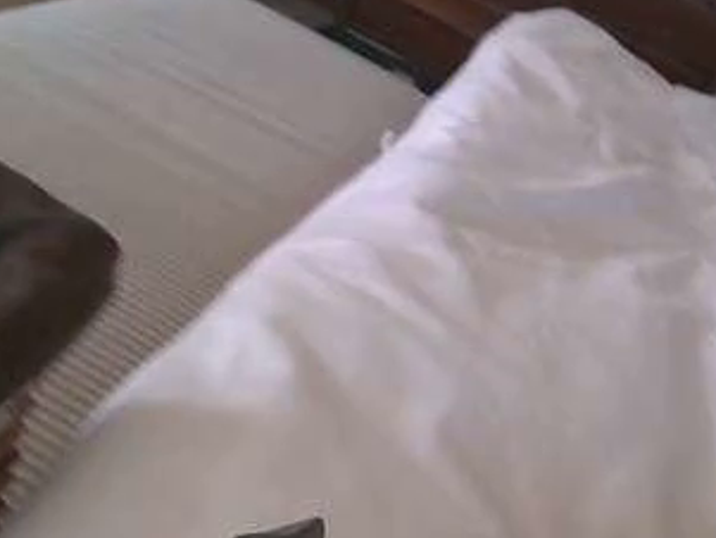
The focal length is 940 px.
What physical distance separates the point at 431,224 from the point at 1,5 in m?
1.826

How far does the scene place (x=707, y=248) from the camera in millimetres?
727

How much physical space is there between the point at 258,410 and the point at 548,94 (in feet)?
2.146

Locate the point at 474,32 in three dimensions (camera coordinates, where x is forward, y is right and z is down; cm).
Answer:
(135.8, 17.0, -33.9)

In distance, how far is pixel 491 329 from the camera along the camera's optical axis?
432 millimetres

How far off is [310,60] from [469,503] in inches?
39.50

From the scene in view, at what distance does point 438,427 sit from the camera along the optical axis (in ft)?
1.155

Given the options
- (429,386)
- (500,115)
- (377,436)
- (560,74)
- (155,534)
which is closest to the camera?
(155,534)

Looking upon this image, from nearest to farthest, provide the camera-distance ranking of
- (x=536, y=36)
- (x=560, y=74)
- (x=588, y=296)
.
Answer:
(x=588, y=296), (x=560, y=74), (x=536, y=36)

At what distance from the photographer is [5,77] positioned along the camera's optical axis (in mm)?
864

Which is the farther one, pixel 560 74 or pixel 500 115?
pixel 560 74

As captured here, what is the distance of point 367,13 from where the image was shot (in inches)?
108.64

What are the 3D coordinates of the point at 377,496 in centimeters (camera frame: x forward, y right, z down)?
(30.0, 0.6, 7.3)

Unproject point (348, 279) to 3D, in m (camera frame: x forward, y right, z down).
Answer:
(0.432, -0.003, 0.005)

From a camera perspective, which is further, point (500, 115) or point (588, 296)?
point (500, 115)

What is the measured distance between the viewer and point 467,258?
0.494 m

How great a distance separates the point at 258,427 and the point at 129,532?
0.219ft

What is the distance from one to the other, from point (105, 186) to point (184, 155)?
0.375 ft

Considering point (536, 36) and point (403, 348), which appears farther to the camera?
point (536, 36)

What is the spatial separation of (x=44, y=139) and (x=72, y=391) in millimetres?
306

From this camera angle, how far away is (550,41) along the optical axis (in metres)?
1.095

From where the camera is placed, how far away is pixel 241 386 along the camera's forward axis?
12.98 inches

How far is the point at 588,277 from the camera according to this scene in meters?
0.561
